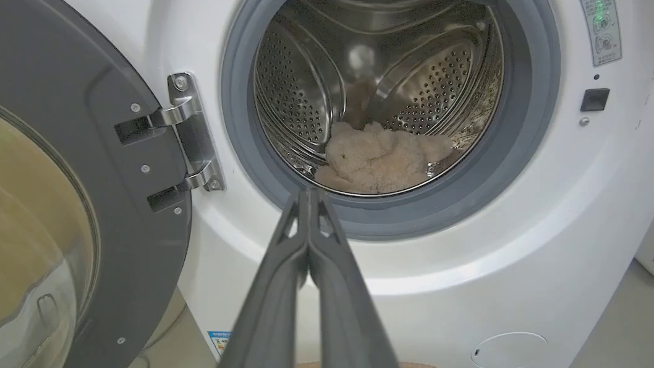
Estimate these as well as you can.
Comparing point (29, 253) with point (186, 237), the object at greater depth is point (186, 237).
The z-distance from the camera to point (124, 73) is 10 in.
The camera sees point (615, 51) at a depth of 11 in.
Point (388, 190) and point (615, 51) are 11 in apart.
The distance of point (67, 298) from point (548, 310) is about 22 in.
